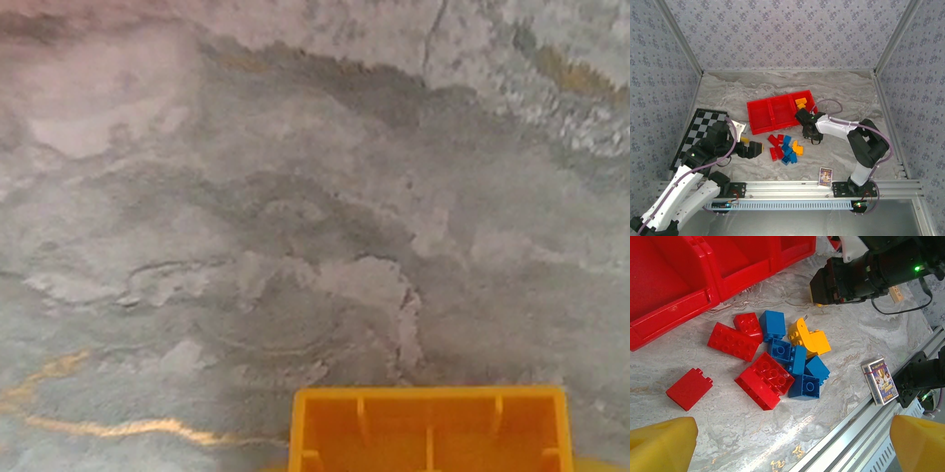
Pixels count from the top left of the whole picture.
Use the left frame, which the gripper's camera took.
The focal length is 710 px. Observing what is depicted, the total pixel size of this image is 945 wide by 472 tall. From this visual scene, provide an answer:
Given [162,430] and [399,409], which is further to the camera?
[162,430]

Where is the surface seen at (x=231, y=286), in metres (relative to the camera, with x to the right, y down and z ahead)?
(-0.011, 0.007, 0.102)

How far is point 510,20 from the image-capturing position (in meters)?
0.09

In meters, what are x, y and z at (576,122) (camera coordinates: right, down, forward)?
(0.035, -0.015, 0.092)

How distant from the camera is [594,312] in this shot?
0.317ft

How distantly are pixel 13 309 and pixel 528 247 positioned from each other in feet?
0.24

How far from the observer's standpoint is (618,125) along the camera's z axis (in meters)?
0.09

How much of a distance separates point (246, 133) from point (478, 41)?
3.4 cm

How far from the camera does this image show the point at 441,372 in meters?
0.10

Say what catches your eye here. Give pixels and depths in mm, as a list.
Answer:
- grey marbled tabletop (602, 160): 93 mm

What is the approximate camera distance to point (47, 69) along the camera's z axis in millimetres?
99

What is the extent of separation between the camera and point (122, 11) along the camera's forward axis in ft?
0.32

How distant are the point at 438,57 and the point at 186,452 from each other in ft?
0.22

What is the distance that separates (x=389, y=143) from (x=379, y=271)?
18 mm

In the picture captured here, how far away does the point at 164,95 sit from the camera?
9.8 cm

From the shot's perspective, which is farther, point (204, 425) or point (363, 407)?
point (204, 425)

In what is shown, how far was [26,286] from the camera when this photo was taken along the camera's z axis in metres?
0.10
